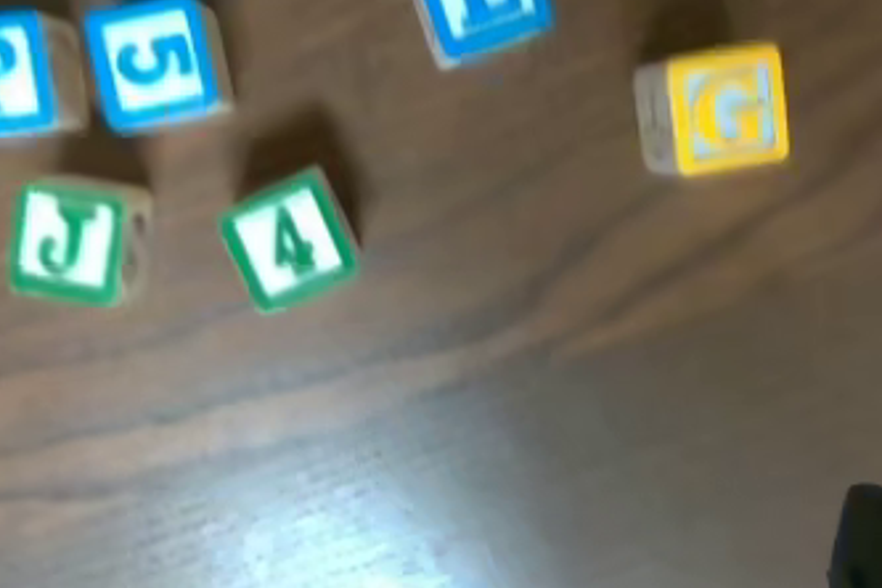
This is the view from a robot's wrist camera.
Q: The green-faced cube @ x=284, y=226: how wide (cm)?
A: Approximately 3.2 cm.
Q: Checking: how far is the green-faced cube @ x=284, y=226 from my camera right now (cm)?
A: Approximately 23.1 cm.
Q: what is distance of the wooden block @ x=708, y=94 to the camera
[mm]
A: Approximately 224 mm.
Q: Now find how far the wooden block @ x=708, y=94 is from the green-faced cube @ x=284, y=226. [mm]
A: Approximately 117 mm.
